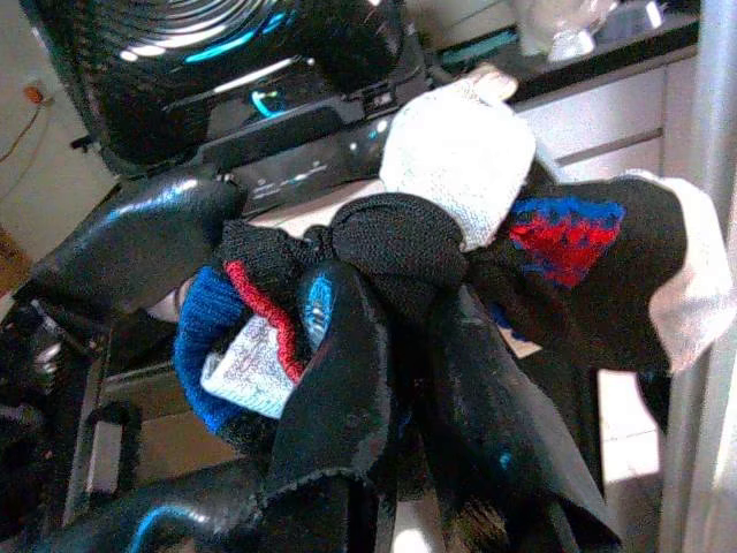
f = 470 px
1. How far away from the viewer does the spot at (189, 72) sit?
Estimated at 58.0 cm.
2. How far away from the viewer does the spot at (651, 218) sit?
Estimated at 10.5 cm.
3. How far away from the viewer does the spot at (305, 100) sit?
Estimated at 61.6 cm.
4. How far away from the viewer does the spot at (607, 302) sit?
Estimated at 11.1 cm.
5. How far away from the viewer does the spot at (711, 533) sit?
Estimated at 38.3 cm.
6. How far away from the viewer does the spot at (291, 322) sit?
Estimated at 9.3 cm.
